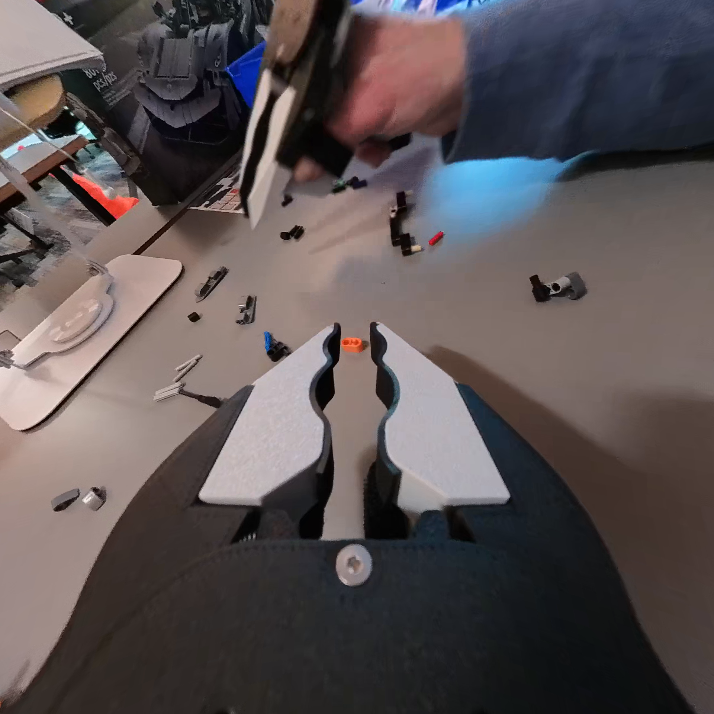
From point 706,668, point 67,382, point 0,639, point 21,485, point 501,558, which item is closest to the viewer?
point 501,558

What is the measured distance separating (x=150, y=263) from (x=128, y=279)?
0.033 m

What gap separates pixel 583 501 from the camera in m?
0.135

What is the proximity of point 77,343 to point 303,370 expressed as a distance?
0.353m

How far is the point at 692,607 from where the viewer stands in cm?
10.9

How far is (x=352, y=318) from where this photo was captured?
0.236 meters

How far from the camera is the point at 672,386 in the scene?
149mm

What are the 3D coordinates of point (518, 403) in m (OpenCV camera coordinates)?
(0.089, 0.026, 0.166)

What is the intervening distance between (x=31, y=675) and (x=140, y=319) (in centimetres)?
27.4

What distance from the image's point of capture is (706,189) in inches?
8.15

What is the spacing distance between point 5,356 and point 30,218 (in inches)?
157.60

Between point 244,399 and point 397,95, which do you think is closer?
point 244,399

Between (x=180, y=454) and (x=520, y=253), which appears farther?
(x=520, y=253)

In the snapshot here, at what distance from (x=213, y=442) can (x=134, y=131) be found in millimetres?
537

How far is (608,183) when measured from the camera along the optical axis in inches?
9.30

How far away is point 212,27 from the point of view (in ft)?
1.482

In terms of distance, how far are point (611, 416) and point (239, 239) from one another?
1.249ft

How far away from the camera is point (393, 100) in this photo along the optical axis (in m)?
0.200

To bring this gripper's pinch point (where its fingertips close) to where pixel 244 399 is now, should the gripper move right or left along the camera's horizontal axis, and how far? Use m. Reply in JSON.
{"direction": "left", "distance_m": 0.034}

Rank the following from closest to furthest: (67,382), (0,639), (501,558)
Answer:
(501,558), (0,639), (67,382)

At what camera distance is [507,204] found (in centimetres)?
25.6

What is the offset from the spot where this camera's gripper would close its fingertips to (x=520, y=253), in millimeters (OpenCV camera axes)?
(122, -62, 72)

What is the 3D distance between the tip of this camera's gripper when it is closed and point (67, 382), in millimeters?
319

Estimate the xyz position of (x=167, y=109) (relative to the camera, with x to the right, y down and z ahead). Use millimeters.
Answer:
(-273, -356, 431)

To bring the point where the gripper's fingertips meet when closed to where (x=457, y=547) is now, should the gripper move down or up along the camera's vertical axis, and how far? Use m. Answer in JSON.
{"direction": "down", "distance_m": 0.048}

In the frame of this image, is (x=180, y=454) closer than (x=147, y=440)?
Yes

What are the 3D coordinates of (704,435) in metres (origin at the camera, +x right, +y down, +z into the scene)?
(0.157, 0.035, 0.135)
